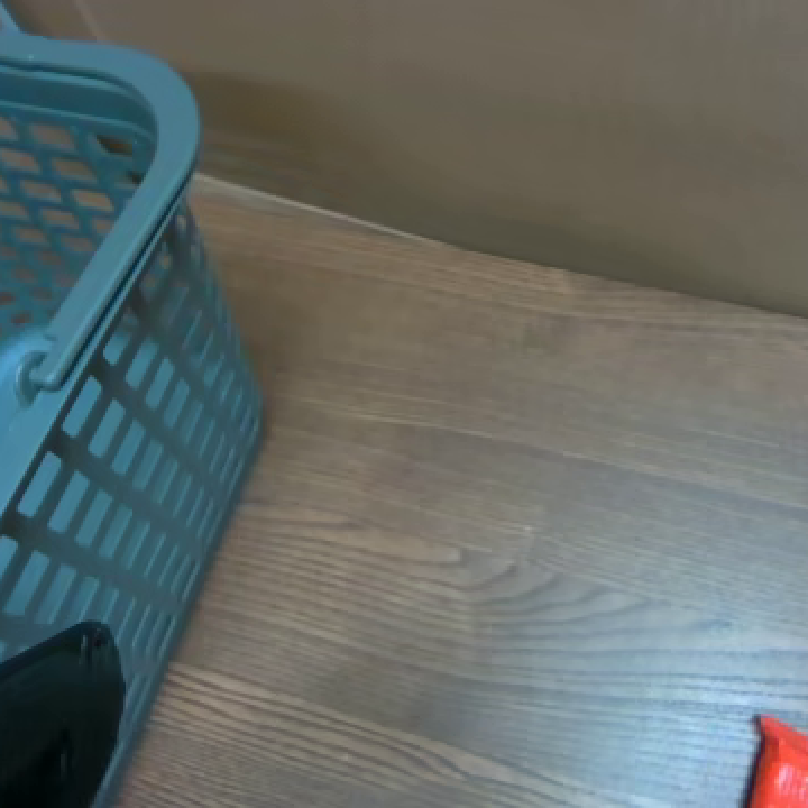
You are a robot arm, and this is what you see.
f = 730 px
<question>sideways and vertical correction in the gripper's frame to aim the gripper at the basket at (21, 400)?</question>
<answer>Left 6.9 in / down 1.7 in.</answer>
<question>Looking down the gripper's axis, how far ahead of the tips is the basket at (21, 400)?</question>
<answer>6.7 in.</answer>
